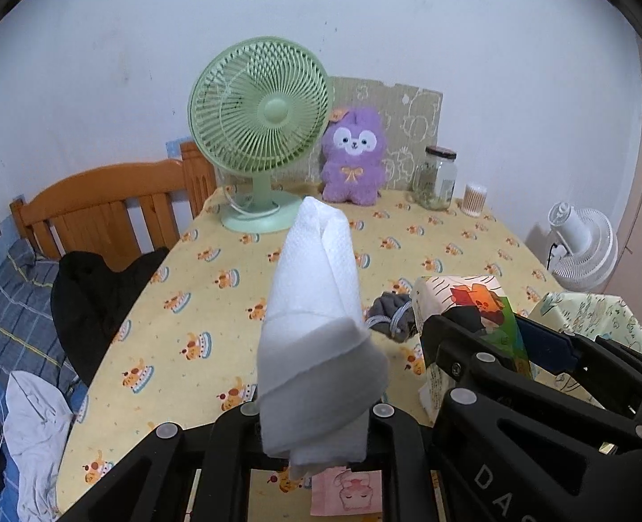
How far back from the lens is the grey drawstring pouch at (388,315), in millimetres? 276 millimetres
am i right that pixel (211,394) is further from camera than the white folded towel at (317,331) Yes
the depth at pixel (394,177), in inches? 26 inches
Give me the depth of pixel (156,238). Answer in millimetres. 696 millimetres
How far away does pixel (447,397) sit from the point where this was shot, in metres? 0.05 metres
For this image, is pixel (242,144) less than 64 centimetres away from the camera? Yes
